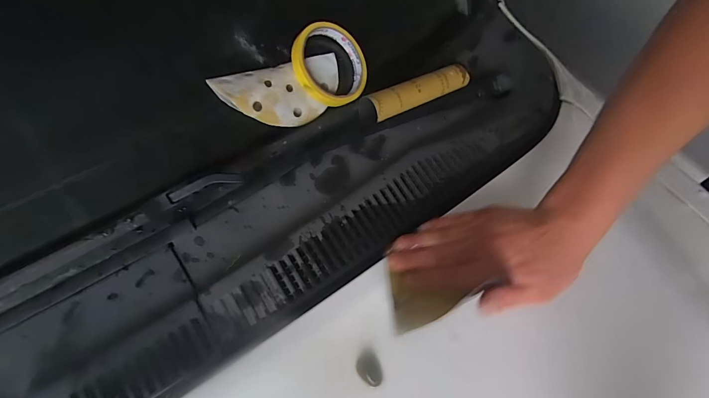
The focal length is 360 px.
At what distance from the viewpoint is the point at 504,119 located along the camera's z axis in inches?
18.73

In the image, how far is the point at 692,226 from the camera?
456 millimetres

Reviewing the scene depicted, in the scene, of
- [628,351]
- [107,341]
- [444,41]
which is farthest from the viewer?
[444,41]

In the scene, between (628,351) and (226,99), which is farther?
(628,351)

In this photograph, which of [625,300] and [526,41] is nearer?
[625,300]

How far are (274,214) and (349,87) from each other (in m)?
0.176

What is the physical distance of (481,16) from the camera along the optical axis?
559mm

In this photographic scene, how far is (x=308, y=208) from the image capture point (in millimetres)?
389

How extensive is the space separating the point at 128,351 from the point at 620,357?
0.526 m

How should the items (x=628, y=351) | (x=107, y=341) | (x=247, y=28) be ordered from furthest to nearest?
(x=628, y=351)
(x=247, y=28)
(x=107, y=341)

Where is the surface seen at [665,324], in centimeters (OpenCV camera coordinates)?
(37.5, 15.2, 43.5)

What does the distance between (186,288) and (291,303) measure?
0.329 ft

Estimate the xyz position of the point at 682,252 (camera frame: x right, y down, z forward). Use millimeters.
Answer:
(412, 67, 454)

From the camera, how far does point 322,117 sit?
1.352ft

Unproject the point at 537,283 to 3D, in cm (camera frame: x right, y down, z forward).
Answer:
(16.2, 7.5, 31.8)

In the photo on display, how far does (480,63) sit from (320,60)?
23.5cm

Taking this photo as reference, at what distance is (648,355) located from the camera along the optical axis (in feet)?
1.395

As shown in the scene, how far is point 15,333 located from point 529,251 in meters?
0.451

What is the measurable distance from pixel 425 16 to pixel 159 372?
55.8 cm

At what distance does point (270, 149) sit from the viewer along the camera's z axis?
1.266 ft

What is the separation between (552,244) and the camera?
0.324m

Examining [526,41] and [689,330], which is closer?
[689,330]

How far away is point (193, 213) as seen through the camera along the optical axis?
0.365 metres
